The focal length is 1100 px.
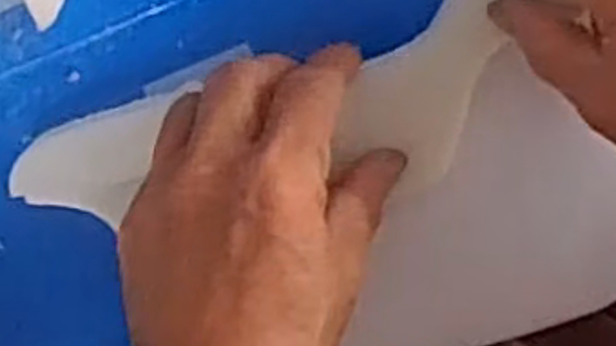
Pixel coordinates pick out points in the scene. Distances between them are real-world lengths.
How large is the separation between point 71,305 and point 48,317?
11mm

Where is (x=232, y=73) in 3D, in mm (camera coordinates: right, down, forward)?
(-26, -35, 383)

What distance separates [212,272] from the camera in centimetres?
33.9

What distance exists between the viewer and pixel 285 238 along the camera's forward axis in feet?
1.118

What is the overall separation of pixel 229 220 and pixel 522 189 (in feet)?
0.438

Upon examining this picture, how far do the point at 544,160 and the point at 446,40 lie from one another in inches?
2.31

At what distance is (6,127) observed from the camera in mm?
439

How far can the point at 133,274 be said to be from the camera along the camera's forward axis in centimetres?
36.4

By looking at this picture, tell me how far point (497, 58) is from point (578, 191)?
59mm

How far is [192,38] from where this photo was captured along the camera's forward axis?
1.430 ft

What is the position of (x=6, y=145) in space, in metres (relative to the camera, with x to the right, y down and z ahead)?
(-0.123, -0.011, 0.441)

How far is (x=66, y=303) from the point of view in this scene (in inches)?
18.07

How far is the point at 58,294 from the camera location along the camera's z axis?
45.7 centimetres

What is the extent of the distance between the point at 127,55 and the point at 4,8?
0.175 feet

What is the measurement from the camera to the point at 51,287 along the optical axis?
0.456 metres

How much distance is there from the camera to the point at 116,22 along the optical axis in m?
0.435

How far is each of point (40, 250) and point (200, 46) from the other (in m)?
0.109

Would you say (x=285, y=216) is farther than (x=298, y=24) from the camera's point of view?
No

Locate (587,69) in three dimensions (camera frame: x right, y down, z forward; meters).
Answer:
(0.088, -0.033, 0.357)

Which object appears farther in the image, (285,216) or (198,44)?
(198,44)

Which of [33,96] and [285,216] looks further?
[33,96]
